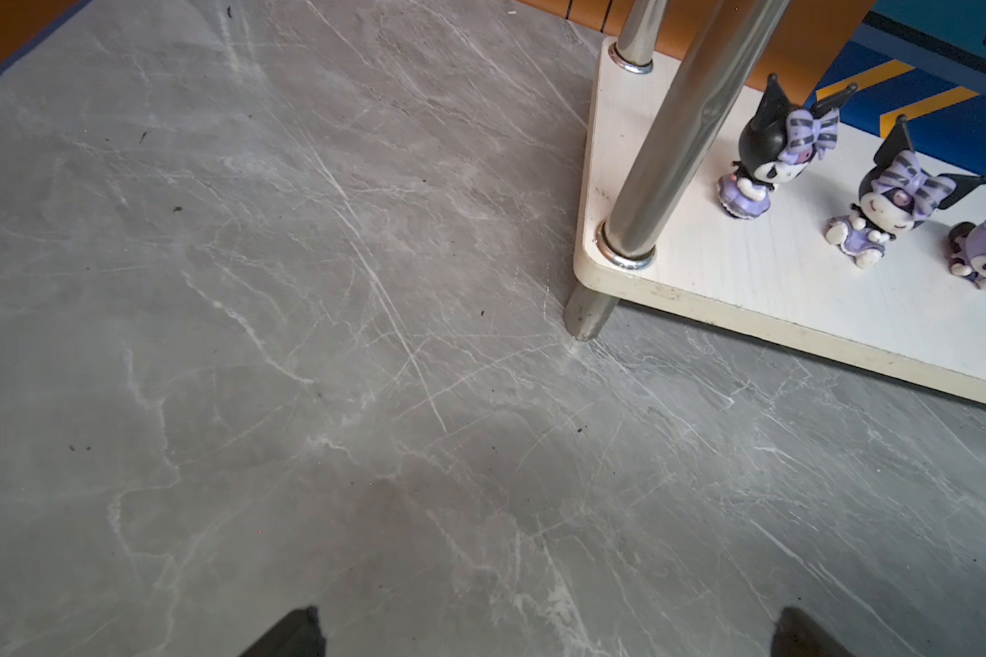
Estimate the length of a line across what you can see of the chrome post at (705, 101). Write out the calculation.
Real size ≈ 2.2 cm
Edges: (671, 83), (728, 114)
Apparent size = √((728 - 671)² + (114 - 83)²) = 65 px
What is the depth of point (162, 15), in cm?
30.8
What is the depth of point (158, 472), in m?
0.189
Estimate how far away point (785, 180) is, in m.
0.230
